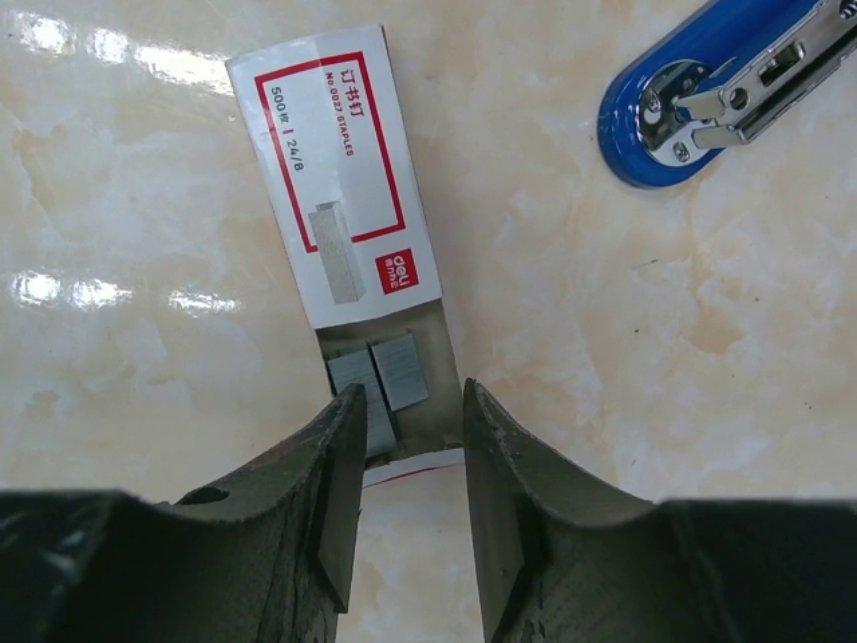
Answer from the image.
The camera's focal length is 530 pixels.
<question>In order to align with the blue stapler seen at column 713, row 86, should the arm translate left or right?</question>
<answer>Confirmed: right.</answer>
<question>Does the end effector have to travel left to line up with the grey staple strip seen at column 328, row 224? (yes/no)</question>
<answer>yes</answer>
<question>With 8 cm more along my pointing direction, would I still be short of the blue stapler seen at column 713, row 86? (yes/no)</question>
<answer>no</answer>
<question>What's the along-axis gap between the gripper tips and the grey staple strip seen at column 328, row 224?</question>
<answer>Close to 0.9 in.</answer>
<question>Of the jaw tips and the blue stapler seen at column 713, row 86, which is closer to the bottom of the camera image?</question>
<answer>The jaw tips are nearer the bottom of the camera image than the blue stapler seen at column 713, row 86.</answer>
